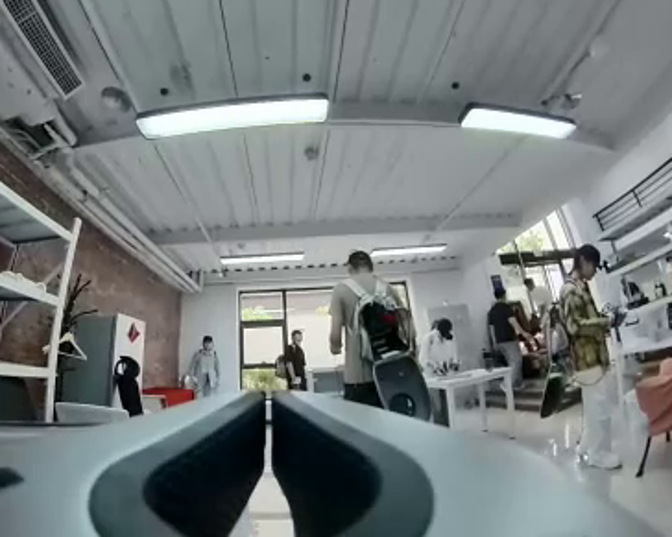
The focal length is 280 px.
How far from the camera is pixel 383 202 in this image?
3590mm

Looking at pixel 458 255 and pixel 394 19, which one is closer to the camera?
pixel 394 19

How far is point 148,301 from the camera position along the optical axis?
11.787 ft

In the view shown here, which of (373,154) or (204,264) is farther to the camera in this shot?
(204,264)

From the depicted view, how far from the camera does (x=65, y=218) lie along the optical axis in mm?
1834

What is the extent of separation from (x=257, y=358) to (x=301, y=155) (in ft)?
12.044

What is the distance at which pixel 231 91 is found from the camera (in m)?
1.701

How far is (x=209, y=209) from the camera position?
3.109m

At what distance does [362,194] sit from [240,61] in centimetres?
212.3

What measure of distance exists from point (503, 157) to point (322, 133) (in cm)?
210.6

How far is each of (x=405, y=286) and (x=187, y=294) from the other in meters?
4.259

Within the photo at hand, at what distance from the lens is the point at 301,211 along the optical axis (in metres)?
3.522

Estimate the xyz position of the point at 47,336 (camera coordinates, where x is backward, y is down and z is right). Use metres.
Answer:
(-1.544, 0.639, -2.395)

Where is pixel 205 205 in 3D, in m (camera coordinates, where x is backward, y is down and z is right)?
(-3.026, -0.759, -1.534)

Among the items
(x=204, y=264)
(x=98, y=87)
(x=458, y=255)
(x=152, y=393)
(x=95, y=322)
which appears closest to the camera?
(x=98, y=87)

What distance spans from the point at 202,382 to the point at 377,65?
4.782 metres

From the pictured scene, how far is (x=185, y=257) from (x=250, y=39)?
3708 mm

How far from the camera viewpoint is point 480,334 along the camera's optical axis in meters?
5.481

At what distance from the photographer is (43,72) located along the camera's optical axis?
82.4 cm

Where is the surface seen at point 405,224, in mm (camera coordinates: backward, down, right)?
(-4091, -631, 1010)

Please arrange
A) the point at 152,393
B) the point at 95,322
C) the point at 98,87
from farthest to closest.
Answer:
1. the point at 152,393
2. the point at 95,322
3. the point at 98,87

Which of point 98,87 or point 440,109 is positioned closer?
point 98,87

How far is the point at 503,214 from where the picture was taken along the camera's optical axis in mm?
4448
